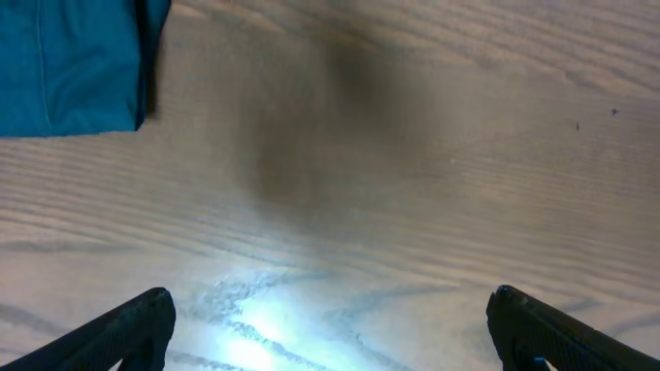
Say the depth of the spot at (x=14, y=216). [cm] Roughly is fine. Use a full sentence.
Relative to the camera, the spot at (x=14, y=216) sits at a depth of 24 cm.

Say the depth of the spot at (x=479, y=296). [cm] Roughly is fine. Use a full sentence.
Relative to the camera, the spot at (x=479, y=296) sits at a depth of 26 cm.

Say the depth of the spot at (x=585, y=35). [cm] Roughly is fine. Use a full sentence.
Relative to the camera, the spot at (x=585, y=35) sits at a depth of 29 cm.

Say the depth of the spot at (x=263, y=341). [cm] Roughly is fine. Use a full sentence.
Relative to the camera, the spot at (x=263, y=341) sits at a depth of 25 cm.

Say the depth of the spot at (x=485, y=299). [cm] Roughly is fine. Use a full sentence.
Relative to the camera, the spot at (x=485, y=299) sits at a depth of 26 cm.

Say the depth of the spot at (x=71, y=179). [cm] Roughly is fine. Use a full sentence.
Relative to the camera, the spot at (x=71, y=179) sits at a depth of 24 cm.

